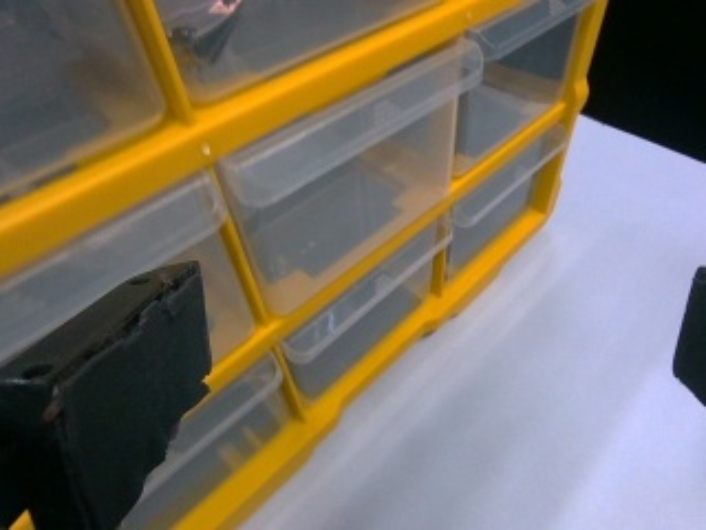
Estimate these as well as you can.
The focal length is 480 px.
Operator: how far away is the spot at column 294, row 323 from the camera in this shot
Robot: I'd say 8.4 inches.
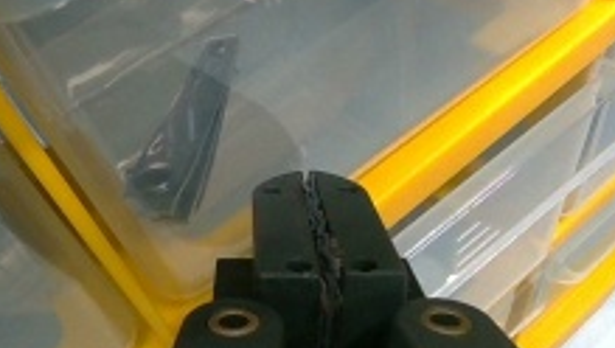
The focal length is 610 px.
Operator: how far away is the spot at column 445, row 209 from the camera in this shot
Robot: I'd say 5.1 inches.
